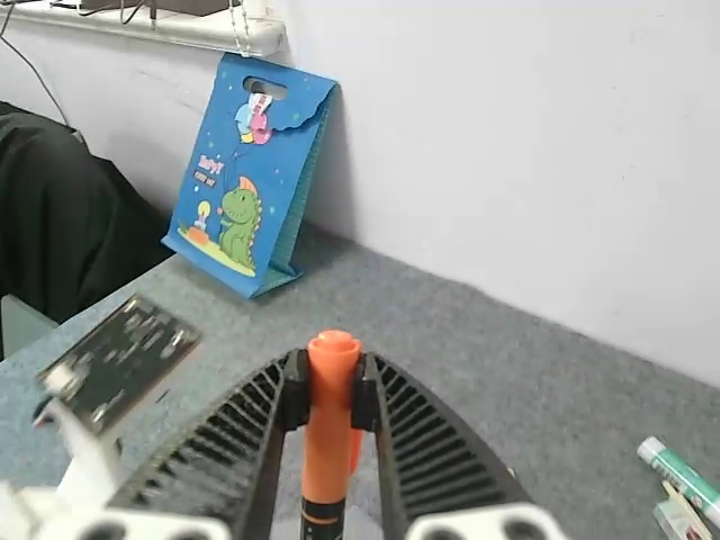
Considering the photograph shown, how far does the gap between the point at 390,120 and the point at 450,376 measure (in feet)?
0.890

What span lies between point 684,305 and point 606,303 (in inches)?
2.57

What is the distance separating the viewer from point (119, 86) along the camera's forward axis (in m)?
0.831

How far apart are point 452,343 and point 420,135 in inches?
8.62

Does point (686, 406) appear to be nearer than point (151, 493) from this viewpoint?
No

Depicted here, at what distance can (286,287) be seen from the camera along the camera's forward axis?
2.116 feet

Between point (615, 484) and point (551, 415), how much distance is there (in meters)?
0.072

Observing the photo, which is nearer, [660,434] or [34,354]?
[660,434]

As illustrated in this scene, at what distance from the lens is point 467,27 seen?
436mm

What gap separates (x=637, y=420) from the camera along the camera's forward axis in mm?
434

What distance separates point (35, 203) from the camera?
76.2cm

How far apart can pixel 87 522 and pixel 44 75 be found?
1141mm

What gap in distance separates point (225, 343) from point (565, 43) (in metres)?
0.450

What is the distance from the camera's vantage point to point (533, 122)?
44.7 cm

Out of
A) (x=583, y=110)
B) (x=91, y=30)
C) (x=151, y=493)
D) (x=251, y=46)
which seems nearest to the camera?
(x=151, y=493)

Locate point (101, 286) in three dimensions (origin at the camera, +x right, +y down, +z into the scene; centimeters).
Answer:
(-37.5, 3.2, 76.3)

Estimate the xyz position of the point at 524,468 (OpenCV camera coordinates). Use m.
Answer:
(0.139, 0.166, 0.419)

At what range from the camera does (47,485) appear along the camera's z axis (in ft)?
1.554

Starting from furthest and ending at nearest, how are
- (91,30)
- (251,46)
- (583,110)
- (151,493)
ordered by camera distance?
1. (91,30)
2. (251,46)
3. (583,110)
4. (151,493)

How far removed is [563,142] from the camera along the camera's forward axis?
44.1 cm

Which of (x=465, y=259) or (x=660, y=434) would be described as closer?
(x=660, y=434)

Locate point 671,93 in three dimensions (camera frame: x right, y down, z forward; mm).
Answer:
(228, -123, 368)

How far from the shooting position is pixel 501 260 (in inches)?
21.89
